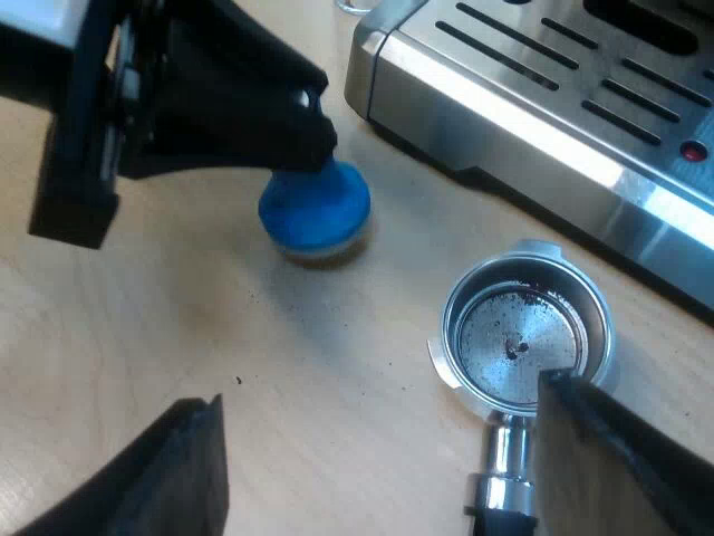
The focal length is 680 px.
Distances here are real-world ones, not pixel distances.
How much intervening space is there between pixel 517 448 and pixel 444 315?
2.18 inches

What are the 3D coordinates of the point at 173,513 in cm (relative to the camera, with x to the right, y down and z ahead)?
(-2.6, 3.1, 9.3)

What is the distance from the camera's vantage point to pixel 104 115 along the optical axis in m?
0.207

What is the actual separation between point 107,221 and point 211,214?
0.494 feet

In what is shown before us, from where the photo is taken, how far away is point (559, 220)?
33.2cm

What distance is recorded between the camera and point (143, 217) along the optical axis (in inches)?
13.59

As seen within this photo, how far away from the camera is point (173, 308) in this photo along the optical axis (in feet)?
1.049

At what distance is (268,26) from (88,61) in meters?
0.227

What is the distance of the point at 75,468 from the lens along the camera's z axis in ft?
0.941

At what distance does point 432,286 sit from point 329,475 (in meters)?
0.097

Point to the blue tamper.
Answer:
(315, 212)

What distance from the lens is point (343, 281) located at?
322mm

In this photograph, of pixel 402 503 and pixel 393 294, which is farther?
pixel 393 294

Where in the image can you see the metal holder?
(526,335)

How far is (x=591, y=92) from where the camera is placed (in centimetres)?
29.5

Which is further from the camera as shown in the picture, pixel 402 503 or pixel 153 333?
pixel 153 333

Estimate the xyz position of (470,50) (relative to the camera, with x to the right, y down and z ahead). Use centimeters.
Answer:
(4.6, -10.4, 31.0)

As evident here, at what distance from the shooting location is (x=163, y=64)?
7.97 inches
